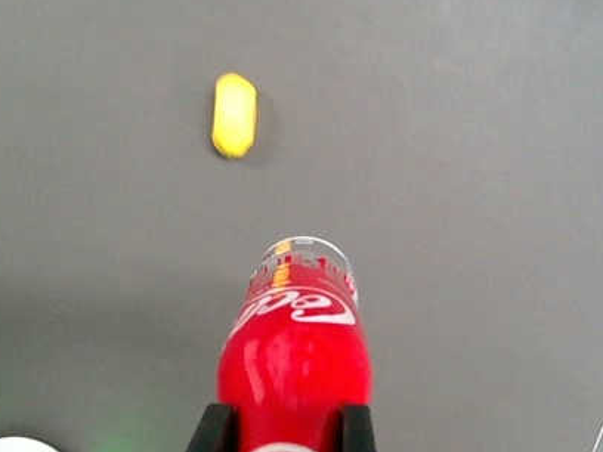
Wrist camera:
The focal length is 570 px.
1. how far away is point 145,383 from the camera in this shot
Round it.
67cm
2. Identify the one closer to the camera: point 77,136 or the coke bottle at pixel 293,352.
the coke bottle at pixel 293,352
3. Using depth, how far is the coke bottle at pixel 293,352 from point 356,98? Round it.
50cm
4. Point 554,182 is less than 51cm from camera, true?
no
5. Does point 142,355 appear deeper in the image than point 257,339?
yes
